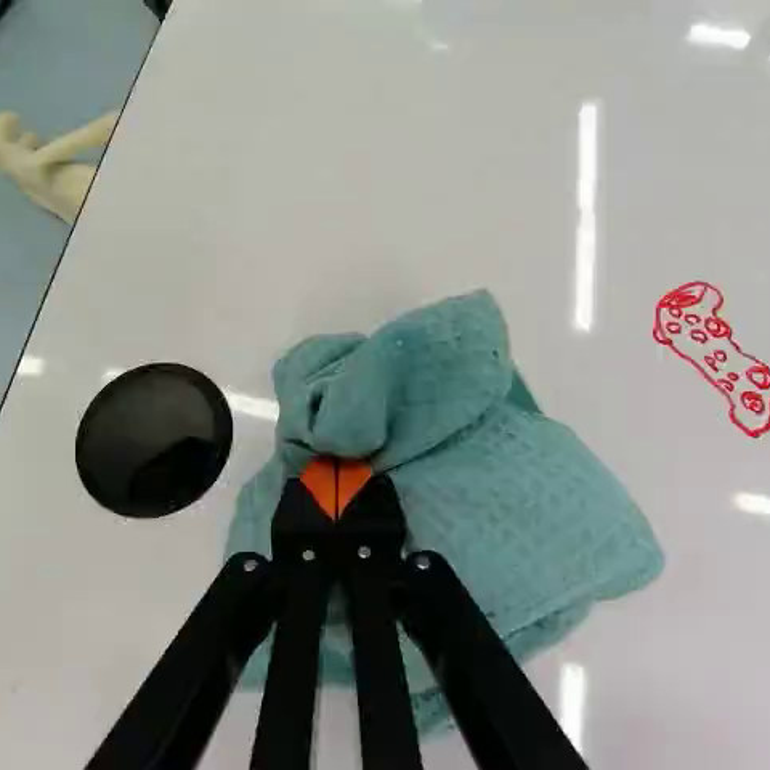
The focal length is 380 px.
**With a barrier placed midway between the round black grommet at [156, 441] and the red marker drawing at [733, 358], which side of it in the image, left or right, would the arm reach to grab the round black grommet at [156, 441]?**
Left

**If the image were wrongly displayed as its mirror image, which way would one look from the round black grommet at [156, 441] to find the red marker drawing at [733, 358], right or left?**
Left

